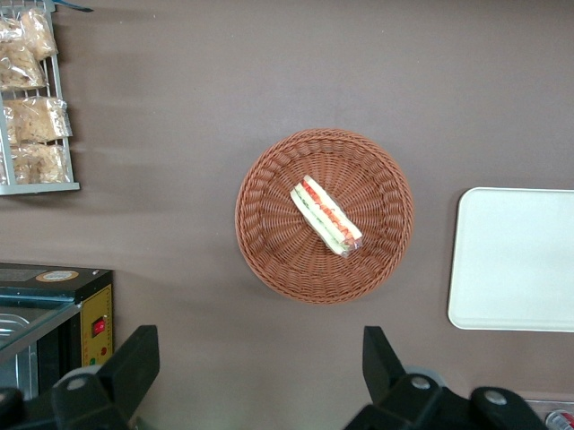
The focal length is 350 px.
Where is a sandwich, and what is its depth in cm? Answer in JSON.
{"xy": [325, 216], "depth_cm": 53.3}
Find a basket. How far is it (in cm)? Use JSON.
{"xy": [270, 260], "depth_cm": 61.8}
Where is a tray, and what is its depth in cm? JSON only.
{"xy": [516, 260], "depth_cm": 63.4}
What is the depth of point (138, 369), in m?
0.128
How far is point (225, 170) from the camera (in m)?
0.616
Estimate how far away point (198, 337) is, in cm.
66.0
